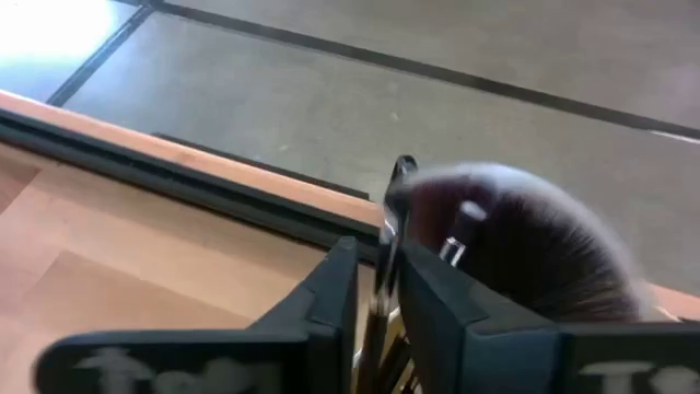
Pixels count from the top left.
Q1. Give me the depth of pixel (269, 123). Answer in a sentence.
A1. It's roughly 133 centimetres from the lens.

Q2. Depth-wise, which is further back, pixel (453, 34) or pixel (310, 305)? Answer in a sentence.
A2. It's pixel (453, 34).

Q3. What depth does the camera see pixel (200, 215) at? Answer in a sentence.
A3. It's roughly 23 centimetres from the lens.

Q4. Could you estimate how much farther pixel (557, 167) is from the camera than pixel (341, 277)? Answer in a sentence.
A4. Pixel (557, 167) sits 119 centimetres further back.

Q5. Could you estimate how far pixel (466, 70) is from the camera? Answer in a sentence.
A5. I'd say 148 centimetres.

